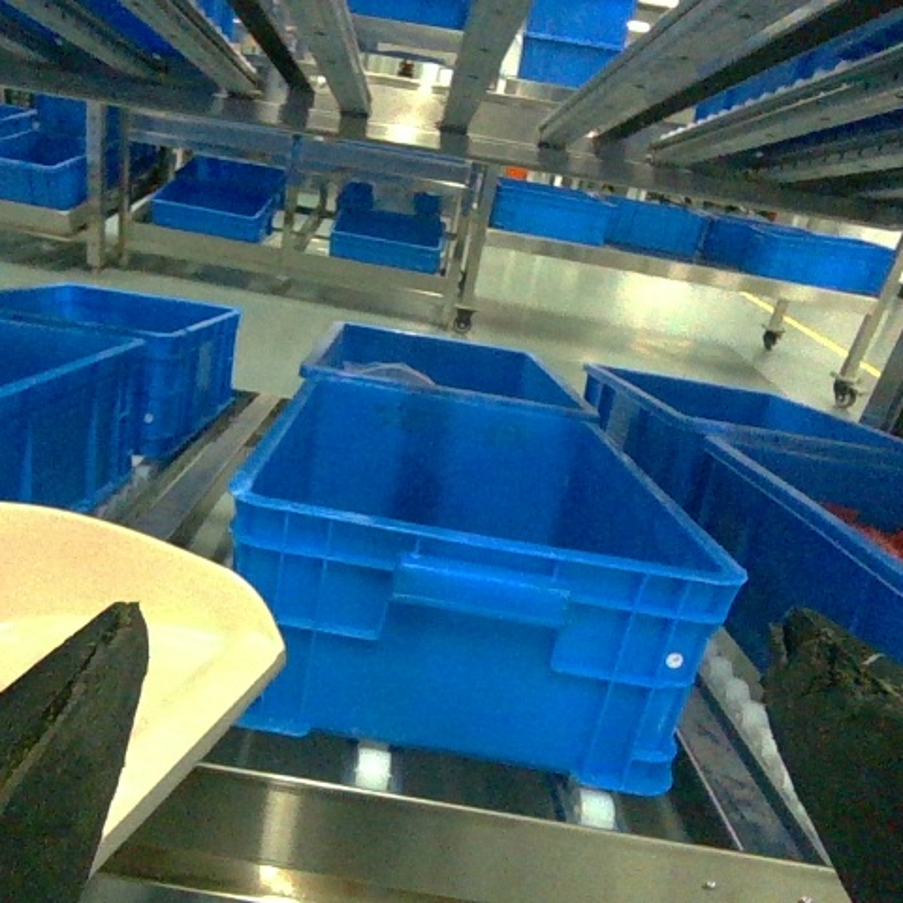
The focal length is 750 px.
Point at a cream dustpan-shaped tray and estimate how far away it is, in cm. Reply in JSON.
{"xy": [15, 574], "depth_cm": 33.6}
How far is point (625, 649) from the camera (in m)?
0.448
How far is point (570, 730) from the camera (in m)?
0.481
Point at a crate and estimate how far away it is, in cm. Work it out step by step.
Location: (484, 587)
Edge pixels: (233, 539), (719, 622)
Span in the image = sqrt((719 - 233)^2 + (622 - 539)^2) = 493 px
True span: about 29.0 cm
Distance from the camera = focal length * true span / span in the image = 750 * 29.0 / 493 = 44.1 cm
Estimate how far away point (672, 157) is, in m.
1.019
